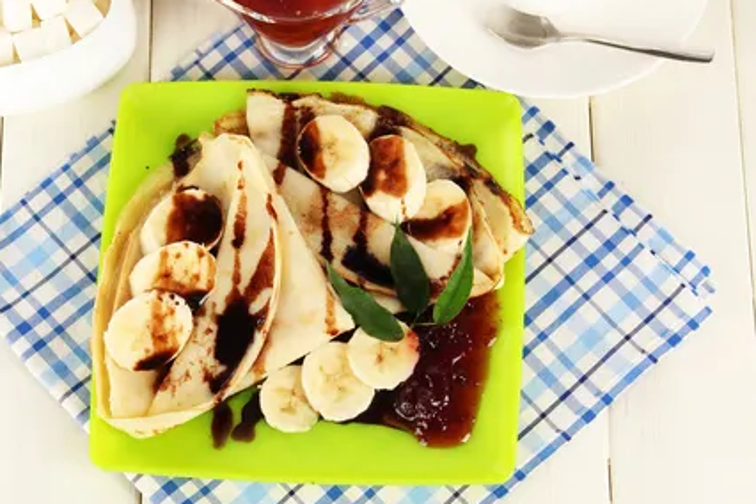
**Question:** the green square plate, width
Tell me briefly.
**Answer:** Around 21.8 centimetres across.

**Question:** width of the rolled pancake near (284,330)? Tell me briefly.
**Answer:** Maybe 10.4 centimetres.

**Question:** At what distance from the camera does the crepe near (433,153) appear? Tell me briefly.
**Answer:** Roughly 92.2 centimetres.

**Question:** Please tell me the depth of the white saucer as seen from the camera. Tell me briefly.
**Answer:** The white saucer sits about 93.1 centimetres away.

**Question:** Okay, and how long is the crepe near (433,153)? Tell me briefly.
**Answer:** I'd guess 15.1 centimetres.

